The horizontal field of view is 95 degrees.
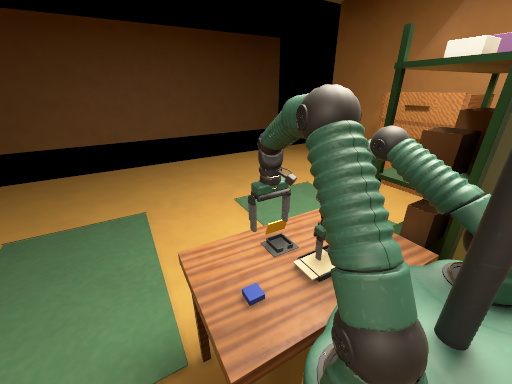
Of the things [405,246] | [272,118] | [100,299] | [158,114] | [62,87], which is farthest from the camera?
[272,118]

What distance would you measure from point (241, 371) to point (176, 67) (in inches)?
307.80

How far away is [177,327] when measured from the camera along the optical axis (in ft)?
4.90

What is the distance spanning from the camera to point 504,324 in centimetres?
43.7

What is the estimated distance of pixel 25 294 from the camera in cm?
174.5

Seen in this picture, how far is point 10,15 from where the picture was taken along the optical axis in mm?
5024

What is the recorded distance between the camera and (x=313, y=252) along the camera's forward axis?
1035 millimetres

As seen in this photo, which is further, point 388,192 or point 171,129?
point 171,129

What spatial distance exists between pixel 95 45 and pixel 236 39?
389.3 cm

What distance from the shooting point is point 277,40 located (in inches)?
317.72

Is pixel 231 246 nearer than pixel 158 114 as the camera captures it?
Yes

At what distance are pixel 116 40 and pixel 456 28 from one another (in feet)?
23.30

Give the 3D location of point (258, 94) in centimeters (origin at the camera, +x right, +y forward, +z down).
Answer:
(8.9, 841.1, -348.2)

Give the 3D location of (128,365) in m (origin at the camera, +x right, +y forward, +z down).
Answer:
(-0.698, 1.289, 0.950)

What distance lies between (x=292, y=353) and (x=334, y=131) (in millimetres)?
674

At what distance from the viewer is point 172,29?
6.51 metres

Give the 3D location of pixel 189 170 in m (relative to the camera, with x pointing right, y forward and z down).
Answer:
(-1.255, 4.445, -0.406)

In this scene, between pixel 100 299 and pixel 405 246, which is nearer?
pixel 405 246

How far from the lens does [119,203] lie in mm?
3175

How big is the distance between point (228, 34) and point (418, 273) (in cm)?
846.5

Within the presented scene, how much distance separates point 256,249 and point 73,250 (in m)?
2.08

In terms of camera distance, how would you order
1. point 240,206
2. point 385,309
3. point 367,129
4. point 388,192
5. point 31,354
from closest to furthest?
point 385,309
point 31,354
point 240,206
point 388,192
point 367,129

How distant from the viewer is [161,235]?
2469 mm
